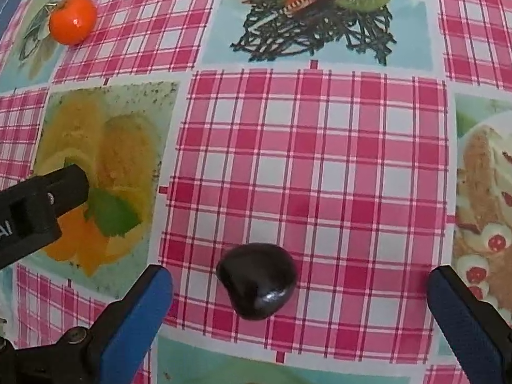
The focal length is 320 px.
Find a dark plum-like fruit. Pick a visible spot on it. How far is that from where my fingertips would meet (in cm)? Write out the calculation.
Where the fingertips would meet: pixel (300, 266), depth ~ 12.9 cm
Dark plum-like fruit: pixel (258, 281), depth ~ 10.1 cm
Ahead = object depth - fingertip depth = 10.1 - 12.9 = -2.8 cm
Right of the fingertips ~ -1.4 cm
Down from the fingertips ~ -0.2 cm
Total distance = sqrt(ahead**2 + right**2 + down**2) = sqrt((-2.8)**2 + (-1.4)**2 + (-0.2)**2) = 3.1 cm
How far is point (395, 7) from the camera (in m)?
0.138
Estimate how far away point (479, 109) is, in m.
0.122
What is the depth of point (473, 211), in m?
0.115
